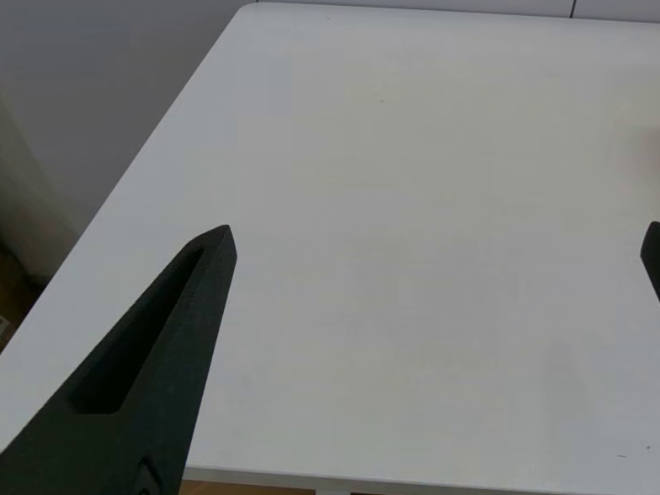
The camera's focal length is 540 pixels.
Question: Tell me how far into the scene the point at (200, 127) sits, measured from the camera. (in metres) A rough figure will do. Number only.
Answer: 0.51

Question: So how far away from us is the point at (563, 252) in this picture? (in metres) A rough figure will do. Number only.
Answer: 0.38

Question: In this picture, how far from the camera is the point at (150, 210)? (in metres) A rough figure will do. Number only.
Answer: 0.43

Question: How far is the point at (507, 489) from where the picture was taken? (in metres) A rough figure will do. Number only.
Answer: 0.26

